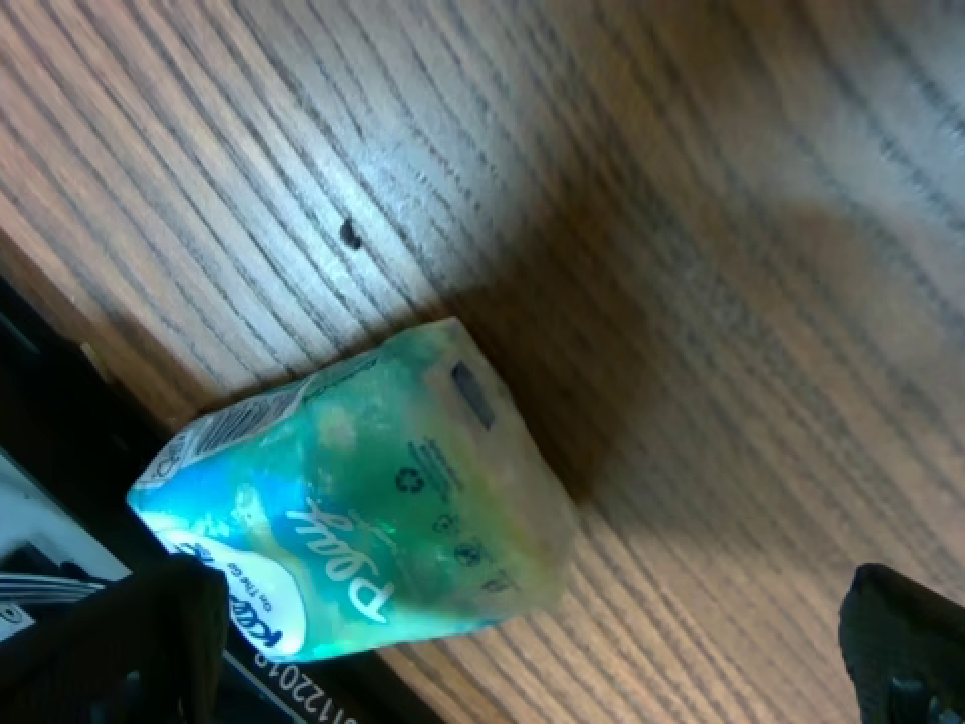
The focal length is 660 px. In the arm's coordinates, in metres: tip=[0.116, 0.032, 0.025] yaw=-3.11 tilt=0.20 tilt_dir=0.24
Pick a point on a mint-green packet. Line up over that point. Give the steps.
Mint-green packet: at (360, 491)
Spot straight below the gripper: (540, 520)
Gap right in the picture: about -0.028 m
Gap up in the picture: about 0.007 m
Picture right, in the arm's axes = (cos(yaw), sin(yaw)) = (cos(-3.11), sin(-3.11)) = (-1.000, -0.032)
Picture up, in the arm's axes = (-sin(yaw), cos(yaw)) = (0.032, -1.000)
Move = gap right * picture right + gap up * picture up = -0.028 * (-1.000, -0.032) + 0.007 * (0.032, -1.000) = (0.028, -0.006) m
New position = tip + move = (0.116, 0.032) + (0.028, -0.006) = (0.144, 0.026) m
Length of the move = sqrt(0.028^2 + (-0.006)^2) = 0.029 m
Lined up before the move (within 0.02 m)? 0.029 >= 0.02, so no
